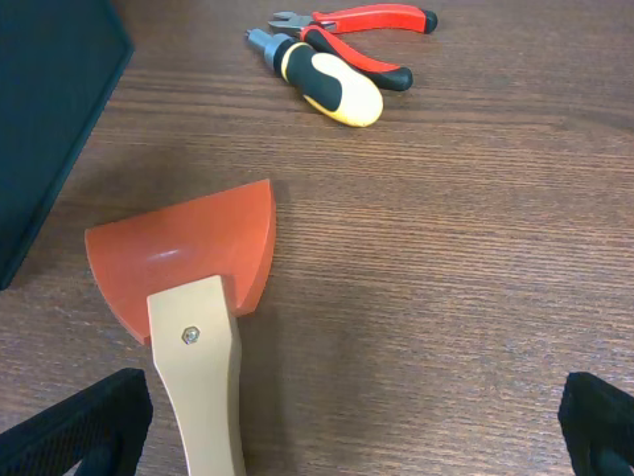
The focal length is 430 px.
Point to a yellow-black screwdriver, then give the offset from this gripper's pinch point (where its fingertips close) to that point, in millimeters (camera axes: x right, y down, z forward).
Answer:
(325, 81), offset (-3, -119, 137)

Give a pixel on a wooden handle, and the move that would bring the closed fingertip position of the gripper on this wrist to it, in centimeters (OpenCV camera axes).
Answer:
[193, 286], offset (-6.3, -1.3, 10.2)

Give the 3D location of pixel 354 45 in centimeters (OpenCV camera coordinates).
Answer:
(2.6, -12.8, 28.4)

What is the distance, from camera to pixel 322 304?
0.203 m

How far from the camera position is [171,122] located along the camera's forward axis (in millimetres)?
268

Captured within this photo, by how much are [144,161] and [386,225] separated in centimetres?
14.5

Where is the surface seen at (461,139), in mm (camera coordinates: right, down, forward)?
(83, -56, 238)

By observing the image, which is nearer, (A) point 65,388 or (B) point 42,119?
(A) point 65,388

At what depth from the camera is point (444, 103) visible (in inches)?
9.91

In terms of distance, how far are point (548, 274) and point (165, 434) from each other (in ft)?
0.610

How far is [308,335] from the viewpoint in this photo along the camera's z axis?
0.646 ft

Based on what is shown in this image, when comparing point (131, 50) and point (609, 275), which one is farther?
point (131, 50)

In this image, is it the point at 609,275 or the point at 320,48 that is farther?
the point at 320,48

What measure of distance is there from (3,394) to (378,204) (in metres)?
0.194

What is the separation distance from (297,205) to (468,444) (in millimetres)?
138

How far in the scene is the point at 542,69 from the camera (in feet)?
0.841

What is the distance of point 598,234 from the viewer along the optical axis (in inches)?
7.95

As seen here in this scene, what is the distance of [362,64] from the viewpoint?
0.839ft

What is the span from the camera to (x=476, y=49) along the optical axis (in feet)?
0.888
